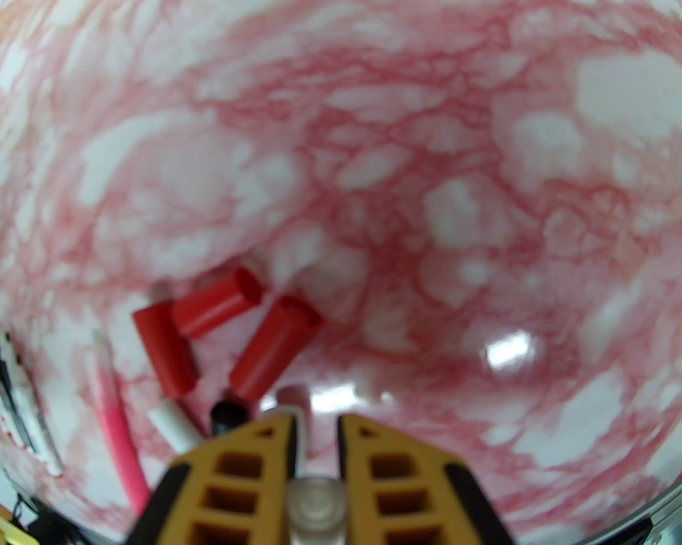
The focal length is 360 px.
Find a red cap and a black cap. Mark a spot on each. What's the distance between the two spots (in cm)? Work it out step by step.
Red cap: pixel (292, 322), depth ≈ 10.5 cm
Black cap: pixel (228, 415), depth ≈ 12.4 cm
Gap in the image plane ≈ 5.0 cm
Depth gap = 12.4 - 10.5 = 1.9 cm
Distance = √(gap in the image plane² + depth gap²) = √(5.0² + 1.9²) = 5.3 cm
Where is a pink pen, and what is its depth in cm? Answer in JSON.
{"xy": [100, 371], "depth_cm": 14.7}
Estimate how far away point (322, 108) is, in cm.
10.9
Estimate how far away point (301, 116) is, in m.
0.111
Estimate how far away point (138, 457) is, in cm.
16.2
